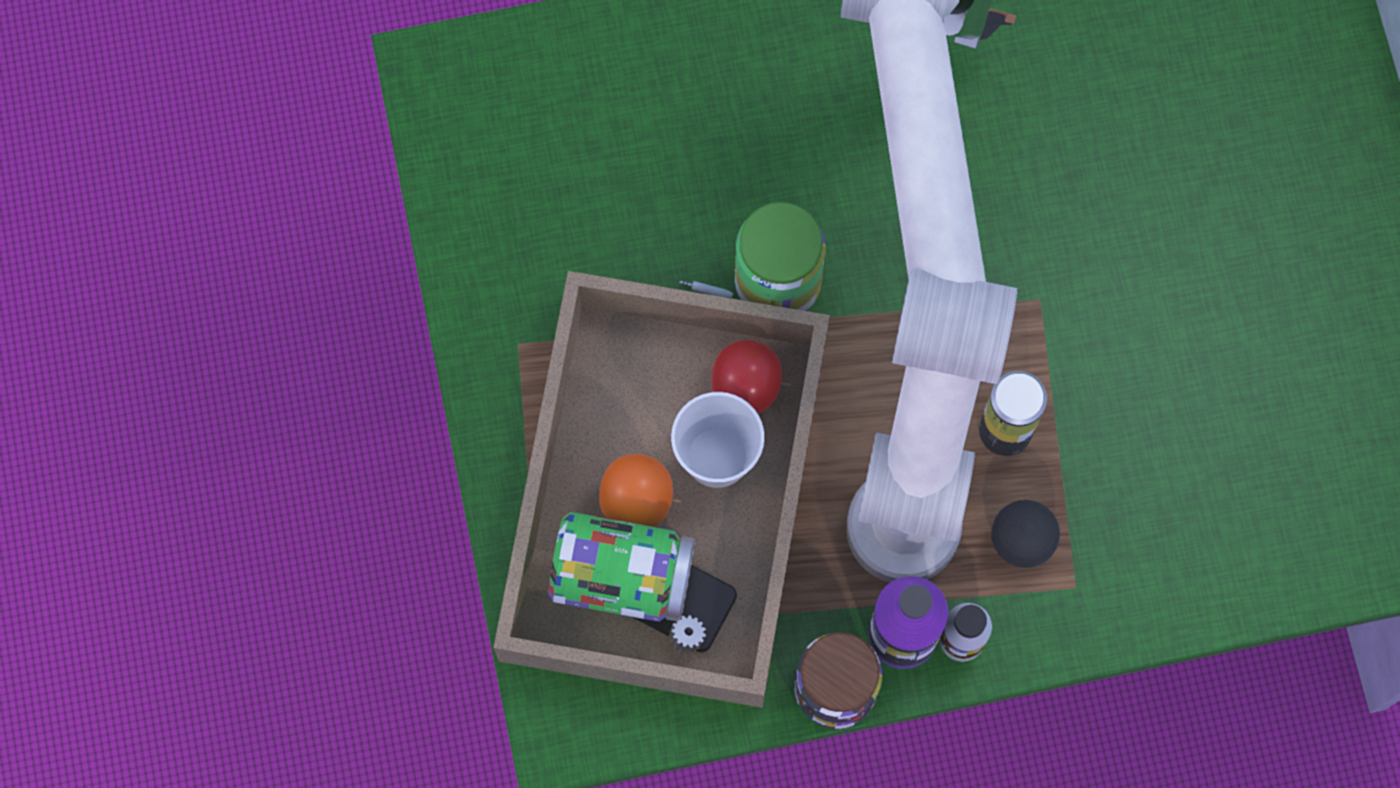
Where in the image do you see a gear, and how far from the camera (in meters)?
(682, 633), 2.790 meters

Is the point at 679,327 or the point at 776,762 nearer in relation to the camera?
the point at 679,327

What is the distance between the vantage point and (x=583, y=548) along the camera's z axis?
2.713 metres

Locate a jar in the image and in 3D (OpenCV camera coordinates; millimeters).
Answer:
(780,257), at (77, -131, 2787)

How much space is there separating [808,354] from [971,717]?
33.86 inches

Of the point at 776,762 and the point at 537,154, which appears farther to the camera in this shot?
the point at 776,762

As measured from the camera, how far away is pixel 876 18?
101.78 inches

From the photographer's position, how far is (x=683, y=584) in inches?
106.79

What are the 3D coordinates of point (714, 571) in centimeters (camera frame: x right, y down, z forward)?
(1.4, 17.4, 283.8)

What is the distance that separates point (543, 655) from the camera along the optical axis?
2.744 metres

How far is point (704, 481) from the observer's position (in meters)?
2.799

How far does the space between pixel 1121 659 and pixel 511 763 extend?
1.018 meters

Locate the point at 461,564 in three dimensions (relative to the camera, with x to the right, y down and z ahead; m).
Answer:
(-0.300, 0.215, 3.648)

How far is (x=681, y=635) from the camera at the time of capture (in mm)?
2789

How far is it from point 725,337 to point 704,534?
0.665 feet

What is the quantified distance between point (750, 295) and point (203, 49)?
1.253 metres

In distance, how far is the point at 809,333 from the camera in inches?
112.47

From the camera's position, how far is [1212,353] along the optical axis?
2899 millimetres

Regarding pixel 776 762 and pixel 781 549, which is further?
pixel 776 762
